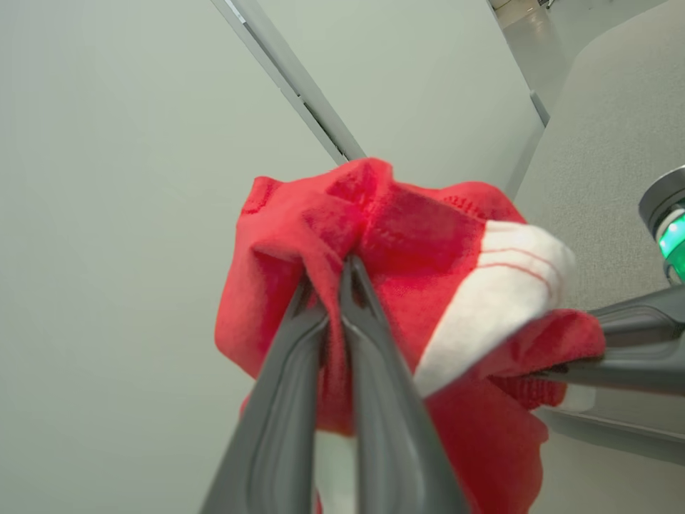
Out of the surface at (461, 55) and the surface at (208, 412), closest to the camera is the surface at (208, 412).
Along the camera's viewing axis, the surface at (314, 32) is 663mm out.
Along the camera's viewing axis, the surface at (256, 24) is 577mm out.
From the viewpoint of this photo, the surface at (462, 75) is 992mm away.
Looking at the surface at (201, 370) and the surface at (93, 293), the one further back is the surface at (201, 370).
